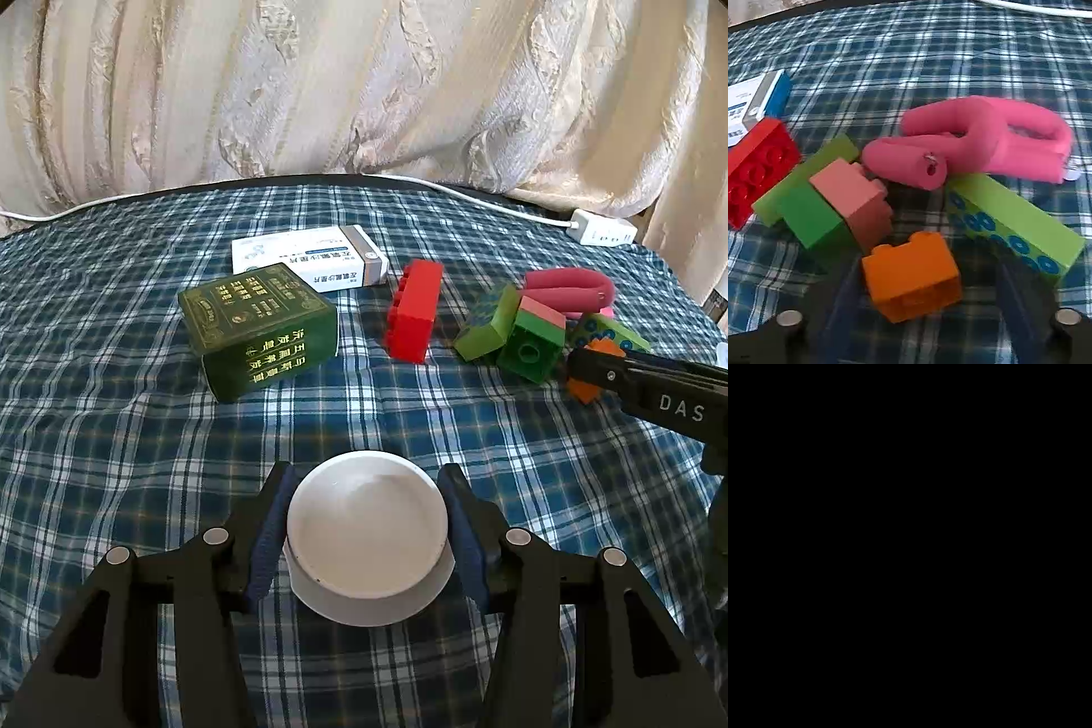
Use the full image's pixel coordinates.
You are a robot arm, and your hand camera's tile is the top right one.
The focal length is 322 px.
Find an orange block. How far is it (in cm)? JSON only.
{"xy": [911, 275], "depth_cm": 10.7}
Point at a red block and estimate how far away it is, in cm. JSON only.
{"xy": [749, 170], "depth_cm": 16.1}
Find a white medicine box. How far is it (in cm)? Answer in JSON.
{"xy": [737, 114], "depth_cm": 20.3}
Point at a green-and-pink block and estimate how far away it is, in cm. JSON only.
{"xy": [838, 212], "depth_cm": 12.8}
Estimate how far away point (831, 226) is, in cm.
12.3
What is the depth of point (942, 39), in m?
0.274
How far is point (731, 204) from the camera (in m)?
0.156
